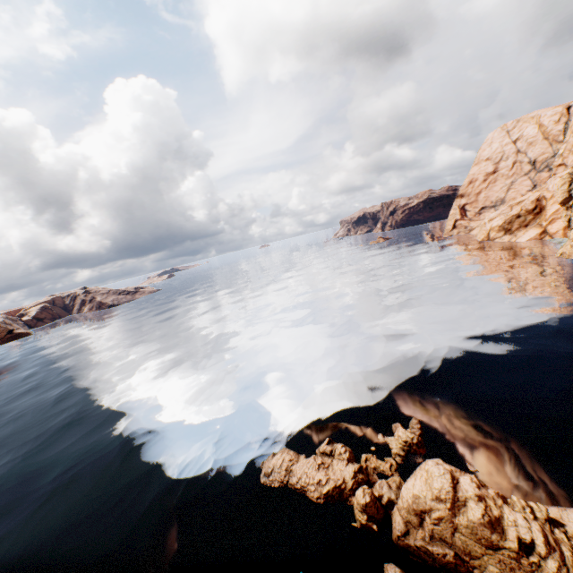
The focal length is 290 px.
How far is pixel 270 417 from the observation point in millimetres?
21172

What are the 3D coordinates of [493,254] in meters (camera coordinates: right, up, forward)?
(37.21, 5.71, 51.44)

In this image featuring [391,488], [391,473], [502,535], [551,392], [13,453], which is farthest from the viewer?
[13,453]

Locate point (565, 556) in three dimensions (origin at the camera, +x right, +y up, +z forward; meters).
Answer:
(8.24, -7.98, 8.47)

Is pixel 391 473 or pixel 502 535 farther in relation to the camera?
pixel 391 473

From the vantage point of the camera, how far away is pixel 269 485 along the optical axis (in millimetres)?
15445

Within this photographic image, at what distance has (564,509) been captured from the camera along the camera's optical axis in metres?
10.3

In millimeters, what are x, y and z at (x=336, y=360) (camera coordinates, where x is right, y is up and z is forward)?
(4742, -7050, 27344)

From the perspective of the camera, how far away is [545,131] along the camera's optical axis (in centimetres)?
7125

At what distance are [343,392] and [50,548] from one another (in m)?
18.9

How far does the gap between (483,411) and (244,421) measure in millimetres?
15691

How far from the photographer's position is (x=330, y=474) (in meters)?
14.4

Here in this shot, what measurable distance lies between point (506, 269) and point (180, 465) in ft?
154

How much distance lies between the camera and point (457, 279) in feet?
139

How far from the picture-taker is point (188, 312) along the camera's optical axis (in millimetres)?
68500

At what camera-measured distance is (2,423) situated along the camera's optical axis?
3178 cm

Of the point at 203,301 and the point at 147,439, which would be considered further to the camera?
the point at 203,301

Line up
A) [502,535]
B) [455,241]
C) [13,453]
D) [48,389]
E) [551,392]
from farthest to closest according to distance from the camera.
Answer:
[455,241] > [48,389] > [13,453] > [551,392] > [502,535]

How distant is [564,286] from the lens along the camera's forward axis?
3097 cm

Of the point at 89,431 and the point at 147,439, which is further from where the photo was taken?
the point at 89,431

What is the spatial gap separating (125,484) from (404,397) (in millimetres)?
18988

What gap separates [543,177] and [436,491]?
91.7m

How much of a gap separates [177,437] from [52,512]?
303 inches
